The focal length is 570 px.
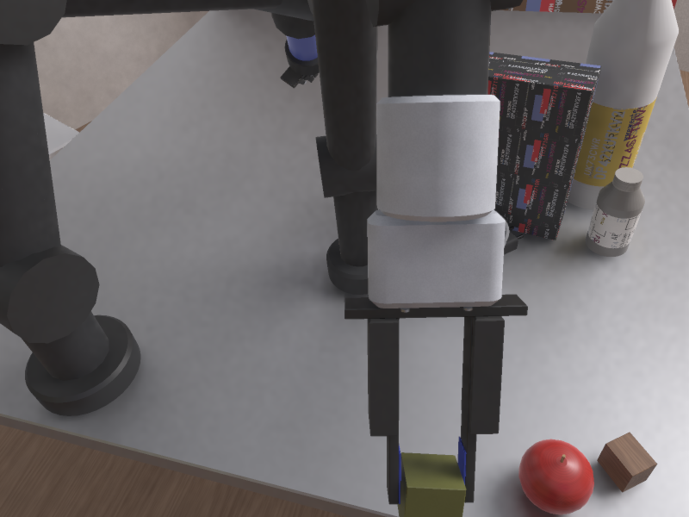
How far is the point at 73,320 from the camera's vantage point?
54.7 cm

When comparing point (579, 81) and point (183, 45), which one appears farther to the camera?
point (183, 45)

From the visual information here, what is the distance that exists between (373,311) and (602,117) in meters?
0.518

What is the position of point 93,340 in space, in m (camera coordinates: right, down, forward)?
(-0.265, 0.087, 0.598)

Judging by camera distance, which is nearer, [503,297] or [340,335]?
[503,297]

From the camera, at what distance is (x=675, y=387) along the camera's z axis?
579 mm

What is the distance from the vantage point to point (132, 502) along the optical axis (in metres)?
1.404

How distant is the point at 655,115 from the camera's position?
924 mm

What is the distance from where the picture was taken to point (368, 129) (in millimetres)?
533

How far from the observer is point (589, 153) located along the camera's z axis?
0.725 m

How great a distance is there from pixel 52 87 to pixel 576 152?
2.556 meters

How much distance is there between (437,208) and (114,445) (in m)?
0.474

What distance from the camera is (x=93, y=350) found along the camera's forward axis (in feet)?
1.970

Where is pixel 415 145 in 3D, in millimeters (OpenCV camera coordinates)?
(34, -54, 268)

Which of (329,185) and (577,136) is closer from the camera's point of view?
(329,185)

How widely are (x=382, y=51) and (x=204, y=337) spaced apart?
0.756m

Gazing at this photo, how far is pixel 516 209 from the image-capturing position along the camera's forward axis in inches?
28.92
